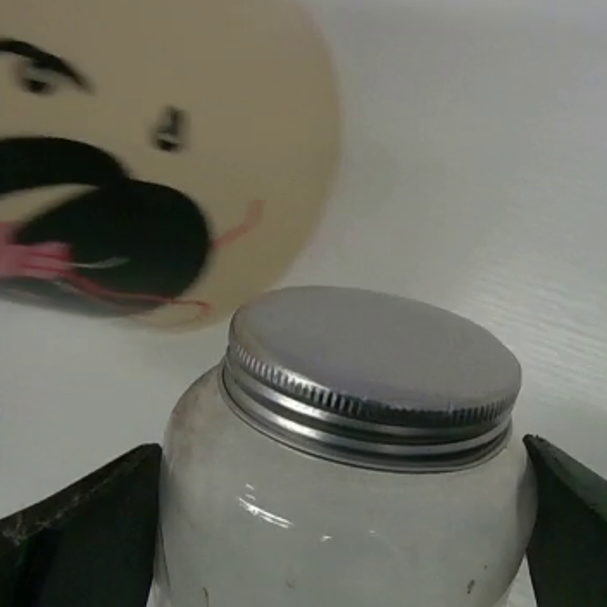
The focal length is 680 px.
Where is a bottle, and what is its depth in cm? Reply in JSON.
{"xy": [347, 481], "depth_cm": 11.3}
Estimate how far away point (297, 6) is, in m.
0.355
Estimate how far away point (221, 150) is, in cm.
27.8
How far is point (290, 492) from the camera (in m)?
0.113
